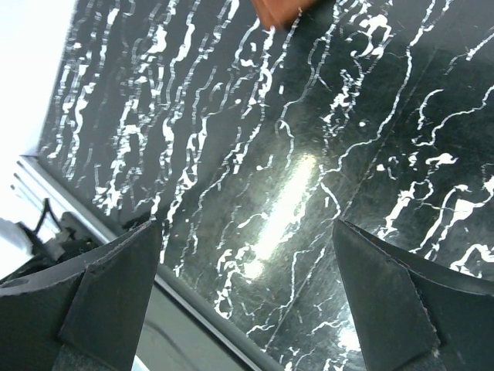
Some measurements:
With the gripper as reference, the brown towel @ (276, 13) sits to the right.
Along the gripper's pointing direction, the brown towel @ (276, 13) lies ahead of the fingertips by 30 centimetres.
